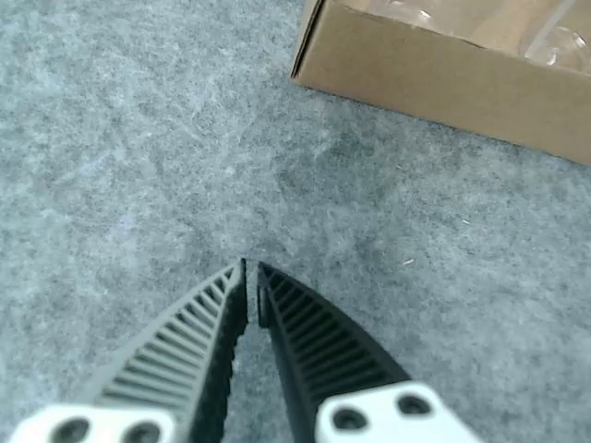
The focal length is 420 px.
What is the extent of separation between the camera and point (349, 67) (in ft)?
0.59

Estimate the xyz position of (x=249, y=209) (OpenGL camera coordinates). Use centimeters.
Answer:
(-1.9, 0.6, -17.9)

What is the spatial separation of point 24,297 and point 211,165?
9.0cm

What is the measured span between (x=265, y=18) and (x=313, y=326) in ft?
0.51

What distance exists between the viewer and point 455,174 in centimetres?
19.5

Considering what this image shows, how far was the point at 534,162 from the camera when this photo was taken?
202 mm

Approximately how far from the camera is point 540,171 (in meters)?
0.20

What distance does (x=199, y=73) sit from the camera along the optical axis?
18.8cm

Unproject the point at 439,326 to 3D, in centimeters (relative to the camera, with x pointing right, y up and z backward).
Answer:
(6.3, -4.4, -18.0)

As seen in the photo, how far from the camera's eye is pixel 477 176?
197 mm

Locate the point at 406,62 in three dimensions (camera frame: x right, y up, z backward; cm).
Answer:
(4.6, 6.6, -17.0)

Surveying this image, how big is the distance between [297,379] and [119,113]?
0.14 meters

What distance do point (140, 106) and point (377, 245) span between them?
0.393 feet

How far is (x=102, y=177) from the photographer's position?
17.4cm

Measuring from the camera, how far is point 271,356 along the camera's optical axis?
0.17m

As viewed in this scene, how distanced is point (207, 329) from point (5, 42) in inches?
6.56

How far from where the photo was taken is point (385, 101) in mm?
196

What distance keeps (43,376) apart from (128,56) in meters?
0.14
